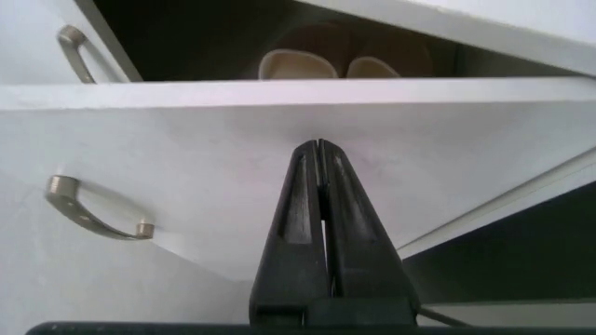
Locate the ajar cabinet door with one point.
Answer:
(186, 121)

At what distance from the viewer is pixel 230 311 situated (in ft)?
3.042

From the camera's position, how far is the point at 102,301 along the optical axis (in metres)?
0.942

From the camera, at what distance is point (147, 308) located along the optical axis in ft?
3.062

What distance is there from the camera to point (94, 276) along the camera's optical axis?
0.970 m

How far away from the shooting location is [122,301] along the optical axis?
0.941 metres

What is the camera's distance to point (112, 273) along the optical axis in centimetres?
97.2

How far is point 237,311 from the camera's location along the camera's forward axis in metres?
0.928

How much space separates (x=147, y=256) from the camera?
0.987 m

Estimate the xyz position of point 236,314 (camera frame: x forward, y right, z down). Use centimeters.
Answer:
(92.4, -17.8, 44.8)
